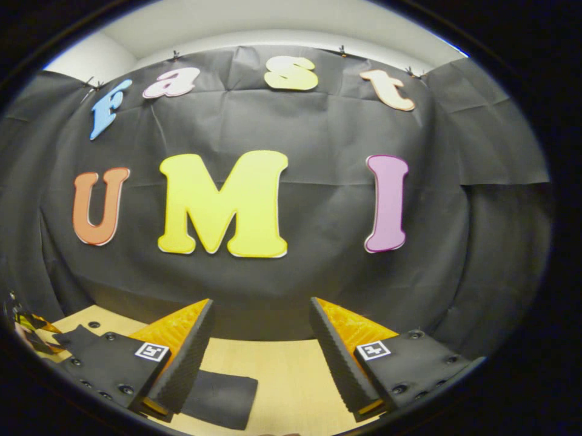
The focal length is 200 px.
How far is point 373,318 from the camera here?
0.561 meters

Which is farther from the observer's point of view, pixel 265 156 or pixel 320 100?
pixel 320 100

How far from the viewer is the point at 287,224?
19.33 inches

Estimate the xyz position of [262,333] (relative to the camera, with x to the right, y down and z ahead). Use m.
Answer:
(-0.075, 0.409, 0.501)

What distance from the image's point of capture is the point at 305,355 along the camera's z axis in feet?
1.504

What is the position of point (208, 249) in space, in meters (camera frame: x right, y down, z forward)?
(-0.212, 0.092, 0.461)

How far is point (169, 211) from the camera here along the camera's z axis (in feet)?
1.474

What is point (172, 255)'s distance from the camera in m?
0.449

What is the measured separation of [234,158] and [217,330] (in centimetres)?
59.7

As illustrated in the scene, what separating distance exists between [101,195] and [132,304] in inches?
17.56

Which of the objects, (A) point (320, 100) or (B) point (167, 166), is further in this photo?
(A) point (320, 100)

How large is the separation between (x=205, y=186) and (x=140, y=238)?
0.267 meters

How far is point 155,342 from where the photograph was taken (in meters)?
0.058

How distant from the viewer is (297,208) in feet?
1.632

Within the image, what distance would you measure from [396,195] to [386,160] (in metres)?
0.123

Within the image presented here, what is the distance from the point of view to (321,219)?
0.504 meters

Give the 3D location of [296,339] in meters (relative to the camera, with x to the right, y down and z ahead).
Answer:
(0.037, 0.453, 0.525)

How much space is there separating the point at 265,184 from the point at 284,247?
18.9 centimetres

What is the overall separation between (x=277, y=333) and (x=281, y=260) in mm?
289

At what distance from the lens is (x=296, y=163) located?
51.0 centimetres

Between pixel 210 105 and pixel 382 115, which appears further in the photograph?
pixel 382 115
